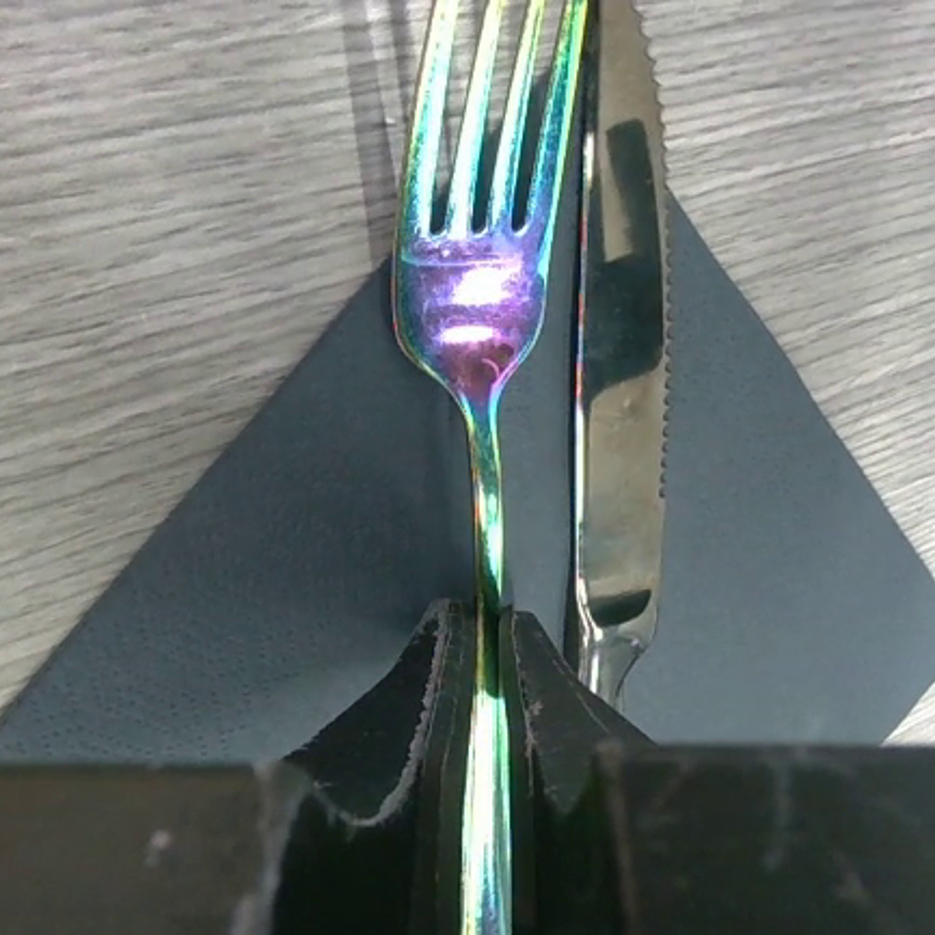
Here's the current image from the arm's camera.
How far forward must the end effector still travel before its fingertips draw even with the knife at (622,247)?
A) 19 mm
B) 36 mm
C) 68 mm
D) 10 mm
B
How far is it, along the gripper's heading, from the fingertips to the fork at (469,281)?
21 mm
Which direction and how far sideways to align the fingertips with the knife at (622,247)?
A) left 22 mm
B) right 22 mm
B
